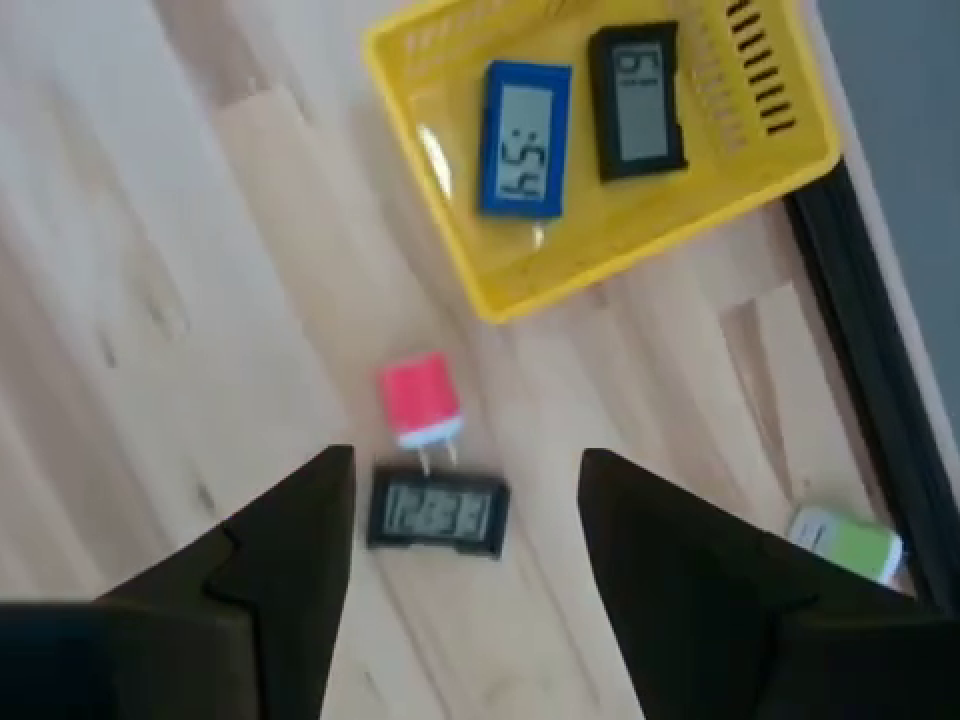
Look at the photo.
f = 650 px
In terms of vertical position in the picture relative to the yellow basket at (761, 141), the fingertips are further down.
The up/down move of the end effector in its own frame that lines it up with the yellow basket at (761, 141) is 0.048 meters up.
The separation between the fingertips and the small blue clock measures 0.210 meters.
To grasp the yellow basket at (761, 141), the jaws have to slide right.
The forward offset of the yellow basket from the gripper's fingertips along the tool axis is 0.188 meters.
